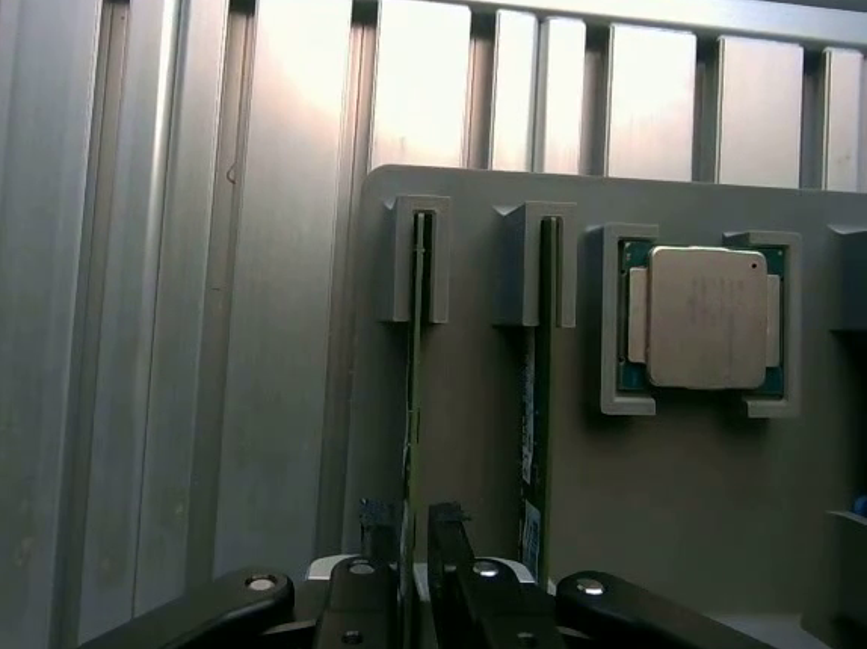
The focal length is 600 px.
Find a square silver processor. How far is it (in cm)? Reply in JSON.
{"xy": [707, 292], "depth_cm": 17.8}
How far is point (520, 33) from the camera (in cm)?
20.0
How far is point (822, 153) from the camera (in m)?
0.207
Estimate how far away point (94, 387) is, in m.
0.184
